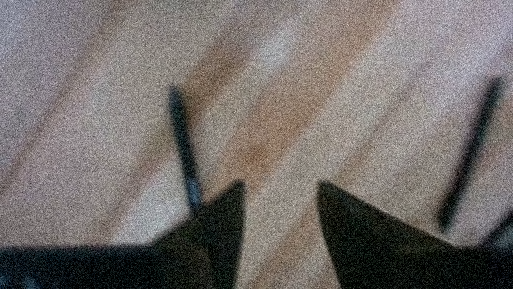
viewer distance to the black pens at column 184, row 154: 17.4 centimetres
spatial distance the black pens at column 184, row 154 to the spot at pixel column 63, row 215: 9.3 centimetres
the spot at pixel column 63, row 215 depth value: 17.5 centimetres
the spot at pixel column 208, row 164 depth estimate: 18.6 centimetres
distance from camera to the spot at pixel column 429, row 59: 19.8 centimetres
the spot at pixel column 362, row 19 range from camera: 17.8 centimetres
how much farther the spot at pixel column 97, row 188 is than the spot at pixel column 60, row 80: 2.3 centimetres
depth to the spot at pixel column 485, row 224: 26.8 centimetres
